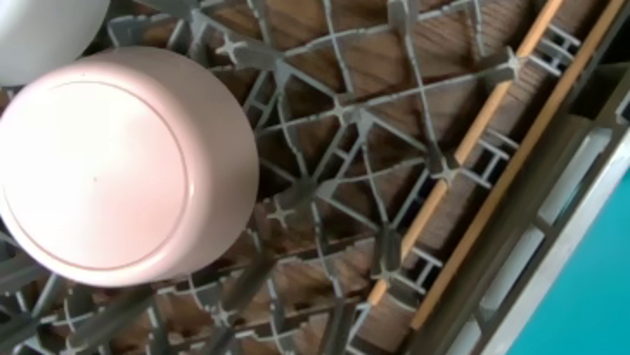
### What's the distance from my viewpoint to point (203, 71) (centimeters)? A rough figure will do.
Approximately 28 cm.

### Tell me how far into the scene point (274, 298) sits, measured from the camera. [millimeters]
The camera is 335 mm from point (274, 298).

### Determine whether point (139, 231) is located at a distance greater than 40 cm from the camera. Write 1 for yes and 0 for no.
0

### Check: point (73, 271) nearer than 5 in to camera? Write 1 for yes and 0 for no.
0

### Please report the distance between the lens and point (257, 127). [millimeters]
Close to 319 mm.

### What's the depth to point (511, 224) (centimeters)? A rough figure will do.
I'd estimate 27 cm.

